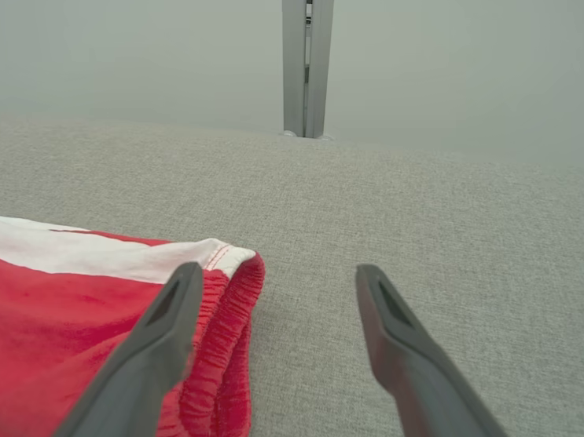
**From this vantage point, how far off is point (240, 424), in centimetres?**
16.1 cm.

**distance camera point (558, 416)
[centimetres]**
18.3 cm.

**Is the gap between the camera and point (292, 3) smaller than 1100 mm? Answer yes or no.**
Yes.

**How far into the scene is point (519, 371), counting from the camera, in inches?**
7.9 in.

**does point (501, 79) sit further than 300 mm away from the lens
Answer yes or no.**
Yes.

